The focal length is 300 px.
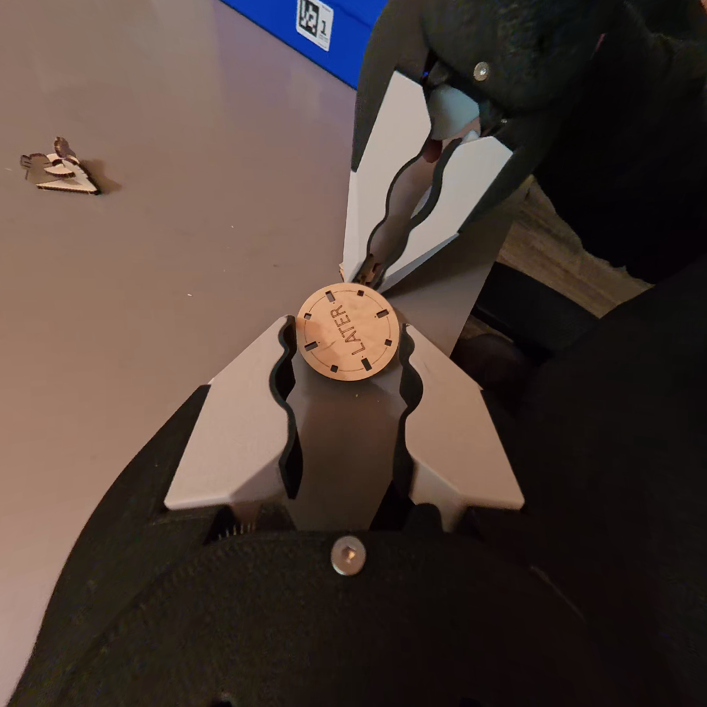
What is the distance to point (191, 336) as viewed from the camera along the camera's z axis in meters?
0.156

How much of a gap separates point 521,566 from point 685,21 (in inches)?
97.50

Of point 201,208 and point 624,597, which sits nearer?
point 624,597

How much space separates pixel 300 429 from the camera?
0.150 metres

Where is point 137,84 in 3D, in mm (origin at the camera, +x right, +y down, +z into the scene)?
(-166, -206, 228)

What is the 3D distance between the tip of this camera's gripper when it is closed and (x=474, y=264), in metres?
0.150

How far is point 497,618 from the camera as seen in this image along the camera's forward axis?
4.3 centimetres

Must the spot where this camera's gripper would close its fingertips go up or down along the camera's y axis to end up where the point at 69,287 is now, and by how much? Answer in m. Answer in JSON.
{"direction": "up", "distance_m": 0.019}

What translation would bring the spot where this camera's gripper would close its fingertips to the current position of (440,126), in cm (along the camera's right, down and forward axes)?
(4.6, -10.4, 0.2)

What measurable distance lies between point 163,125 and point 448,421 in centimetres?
28.3

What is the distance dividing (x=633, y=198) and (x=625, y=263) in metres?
0.076

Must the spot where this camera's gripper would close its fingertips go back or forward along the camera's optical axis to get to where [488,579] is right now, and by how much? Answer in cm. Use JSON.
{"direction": "back", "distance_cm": 10.5}

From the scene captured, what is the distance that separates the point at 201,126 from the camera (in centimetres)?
22.8

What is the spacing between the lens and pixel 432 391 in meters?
0.091

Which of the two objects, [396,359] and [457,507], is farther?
[396,359]

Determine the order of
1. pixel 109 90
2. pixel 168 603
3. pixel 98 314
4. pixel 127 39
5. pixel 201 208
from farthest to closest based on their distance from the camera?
pixel 127 39 → pixel 109 90 → pixel 201 208 → pixel 98 314 → pixel 168 603

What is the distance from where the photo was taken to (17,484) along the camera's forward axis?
11.2 centimetres

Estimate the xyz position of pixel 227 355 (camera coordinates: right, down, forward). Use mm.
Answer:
(-67, 1, 157)

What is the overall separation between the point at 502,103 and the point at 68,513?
0.241 m

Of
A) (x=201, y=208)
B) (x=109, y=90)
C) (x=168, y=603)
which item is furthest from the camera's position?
(x=109, y=90)

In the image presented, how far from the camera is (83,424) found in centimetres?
12.6

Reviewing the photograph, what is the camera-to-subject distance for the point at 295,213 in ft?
0.707

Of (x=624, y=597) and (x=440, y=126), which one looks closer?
(x=624, y=597)

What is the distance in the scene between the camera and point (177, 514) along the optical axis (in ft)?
0.197

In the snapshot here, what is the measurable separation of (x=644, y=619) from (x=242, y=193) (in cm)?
29.8

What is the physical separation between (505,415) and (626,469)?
10.9 cm

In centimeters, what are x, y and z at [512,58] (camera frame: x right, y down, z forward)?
(6.3, -11.7, 11.8)
